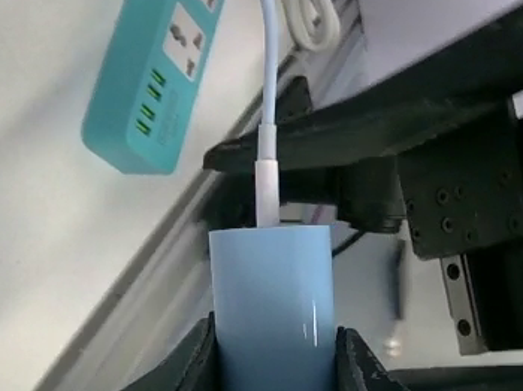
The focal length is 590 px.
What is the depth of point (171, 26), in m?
0.335
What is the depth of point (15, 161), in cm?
28.1
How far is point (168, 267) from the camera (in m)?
0.402
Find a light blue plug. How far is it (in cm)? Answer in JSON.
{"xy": [271, 326], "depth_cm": 12.3}
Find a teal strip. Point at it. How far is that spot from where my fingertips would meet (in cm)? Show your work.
Where the fingertips would meet: pixel (285, 337), depth ≈ 14.9 cm
Teal strip: pixel (165, 57), depth ≈ 32.9 cm
Forward = object depth - fingertip depth = 32.9 - 14.9 = 18.0 cm
Right of the fingertips ≈ -7.5 cm
Down from the fingertips ≈ -13.7 cm
Straight-line distance = √(forward² + right² + down²) = √(18.0² + (-7.5)² + (-13.7)²) = 23.8 cm
